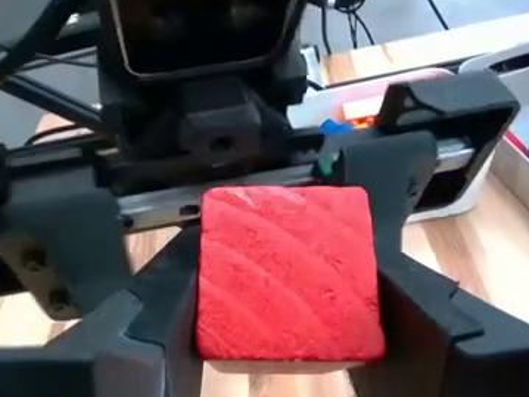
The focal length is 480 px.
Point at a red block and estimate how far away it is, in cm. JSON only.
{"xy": [288, 273], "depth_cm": 8.0}
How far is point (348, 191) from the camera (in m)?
0.09
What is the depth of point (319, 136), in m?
0.14
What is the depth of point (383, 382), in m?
0.09
